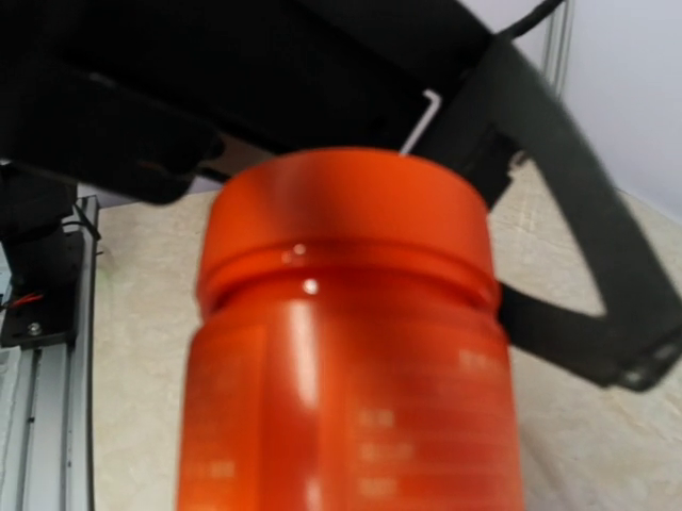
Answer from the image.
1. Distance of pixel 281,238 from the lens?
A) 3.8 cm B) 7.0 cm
B
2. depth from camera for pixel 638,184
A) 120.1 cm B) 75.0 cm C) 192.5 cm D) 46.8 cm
B
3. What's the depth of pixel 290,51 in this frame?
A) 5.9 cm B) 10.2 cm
B
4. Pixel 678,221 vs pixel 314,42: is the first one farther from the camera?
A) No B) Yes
B
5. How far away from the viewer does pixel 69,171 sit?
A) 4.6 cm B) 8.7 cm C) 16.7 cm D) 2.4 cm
B
